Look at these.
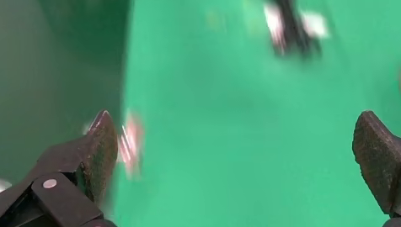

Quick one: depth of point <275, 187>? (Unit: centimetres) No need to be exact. It's 44 centimeters away.
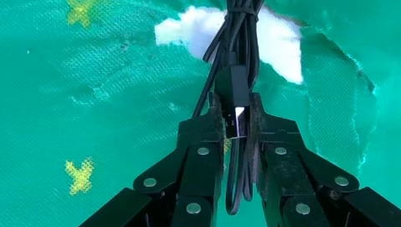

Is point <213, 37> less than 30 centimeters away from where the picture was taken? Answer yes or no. yes
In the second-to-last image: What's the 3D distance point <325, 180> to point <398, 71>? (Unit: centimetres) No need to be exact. About 23 centimeters.
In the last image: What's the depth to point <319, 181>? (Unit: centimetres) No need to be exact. Looks like 10 centimeters.
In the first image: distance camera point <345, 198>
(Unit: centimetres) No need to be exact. The depth is 44 centimeters.
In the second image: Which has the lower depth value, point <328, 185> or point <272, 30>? It looks like point <328, 185> is nearer.
